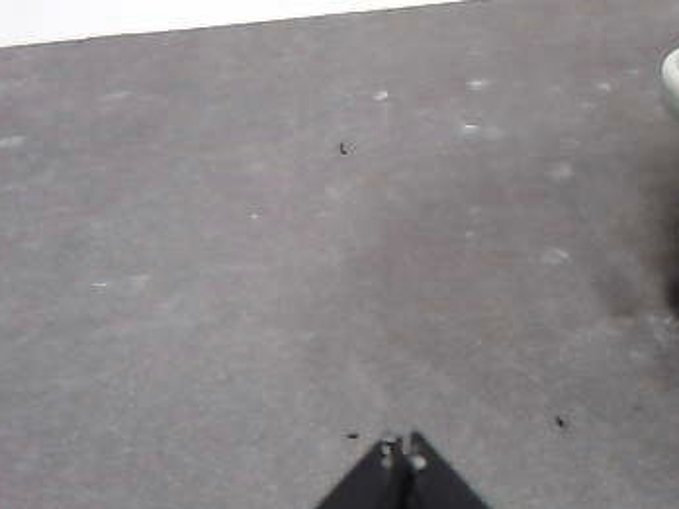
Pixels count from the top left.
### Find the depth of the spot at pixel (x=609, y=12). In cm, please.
68.3 centimetres

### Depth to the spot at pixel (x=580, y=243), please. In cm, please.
39.7 centimetres

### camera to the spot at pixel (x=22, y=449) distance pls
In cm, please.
32.2 centimetres

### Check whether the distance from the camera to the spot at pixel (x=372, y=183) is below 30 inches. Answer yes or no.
yes

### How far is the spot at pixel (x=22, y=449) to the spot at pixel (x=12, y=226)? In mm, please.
184 millimetres

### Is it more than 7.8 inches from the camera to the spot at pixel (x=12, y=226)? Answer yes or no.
yes

